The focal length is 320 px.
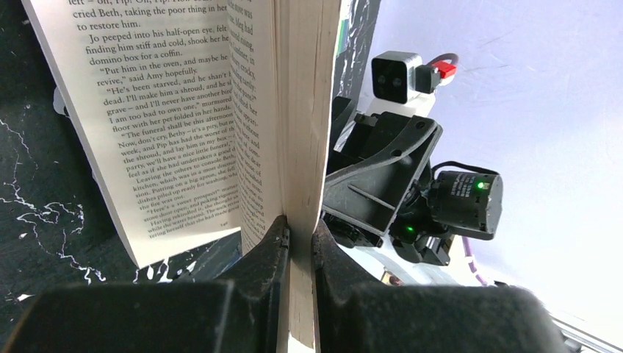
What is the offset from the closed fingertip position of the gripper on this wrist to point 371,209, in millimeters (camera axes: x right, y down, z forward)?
(52, 5, 92)

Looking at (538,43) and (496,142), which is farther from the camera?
(496,142)

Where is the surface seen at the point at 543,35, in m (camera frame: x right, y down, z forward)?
(0.373, -0.226, 0.492)

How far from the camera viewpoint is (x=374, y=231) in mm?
241

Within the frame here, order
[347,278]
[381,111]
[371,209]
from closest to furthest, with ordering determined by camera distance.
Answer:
[347,278]
[371,209]
[381,111]

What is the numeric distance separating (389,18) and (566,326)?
759 mm

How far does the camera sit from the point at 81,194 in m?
0.20

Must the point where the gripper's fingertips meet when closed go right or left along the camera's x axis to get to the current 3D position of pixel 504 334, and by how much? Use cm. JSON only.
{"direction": "right", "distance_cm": 2.1}

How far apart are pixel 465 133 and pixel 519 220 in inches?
8.92

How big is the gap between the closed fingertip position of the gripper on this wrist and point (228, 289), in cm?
11.5

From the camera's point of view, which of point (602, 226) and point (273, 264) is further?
point (602, 226)

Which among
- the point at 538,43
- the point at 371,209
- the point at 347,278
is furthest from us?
the point at 538,43

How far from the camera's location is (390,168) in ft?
0.81

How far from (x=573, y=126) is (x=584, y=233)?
22.8 centimetres

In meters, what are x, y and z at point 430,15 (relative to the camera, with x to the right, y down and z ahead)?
(0.219, -0.286, 0.549)

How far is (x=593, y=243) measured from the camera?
61.2cm

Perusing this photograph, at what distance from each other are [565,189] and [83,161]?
2.420ft

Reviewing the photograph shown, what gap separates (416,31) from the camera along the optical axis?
1.874 feet

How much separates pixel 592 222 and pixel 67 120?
0.80m

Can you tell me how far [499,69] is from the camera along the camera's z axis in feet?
1.77

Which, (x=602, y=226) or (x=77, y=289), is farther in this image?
(x=602, y=226)

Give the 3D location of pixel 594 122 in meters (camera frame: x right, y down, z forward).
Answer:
(0.476, -0.094, 0.516)

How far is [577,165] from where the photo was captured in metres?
0.56

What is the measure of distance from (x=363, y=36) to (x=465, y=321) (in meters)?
0.58

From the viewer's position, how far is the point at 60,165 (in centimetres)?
17.8

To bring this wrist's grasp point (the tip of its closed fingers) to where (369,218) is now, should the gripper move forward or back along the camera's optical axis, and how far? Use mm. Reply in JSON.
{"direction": "forward", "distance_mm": 91}

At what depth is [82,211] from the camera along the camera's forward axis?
0.20m
